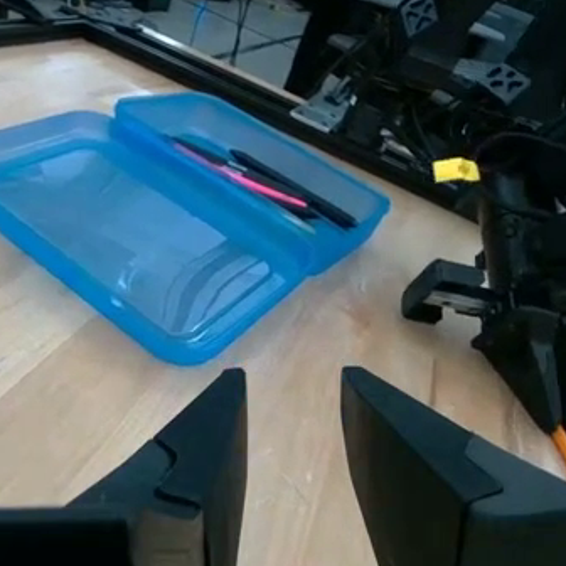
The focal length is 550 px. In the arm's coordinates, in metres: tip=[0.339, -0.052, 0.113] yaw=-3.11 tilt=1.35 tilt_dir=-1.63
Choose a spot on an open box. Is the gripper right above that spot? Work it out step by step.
Open box: at (150, 218)
Spot straight below the gripper: below the picture
Error right in the picture ≈ -0.032 m
Error up in the picture ≈ 0.262 m
Picture right, in the arm's axes = (cos(yaw), sin(yaw)) = (cos(-3.11), sin(-3.11)) = (-1.000, -0.032)
Picture up, in the arm's axes = (-sin(yaw), cos(yaw)) = (0.032, -1.000)
Move = error right · picture right + error up · picture up = -0.032 · (-1.000, -0.032) + 0.262 · (0.032, -1.000) = (0.040, -0.261) m
New position = tip + move = (0.339, -0.052) + (0.040, -0.261) = (0.379, -0.313) m
Length of the move = √(0.040² + (-0.261)²) = 0.264 m
Lined up (within 0.02 m)? 0.264 ≥ 0.02, so no
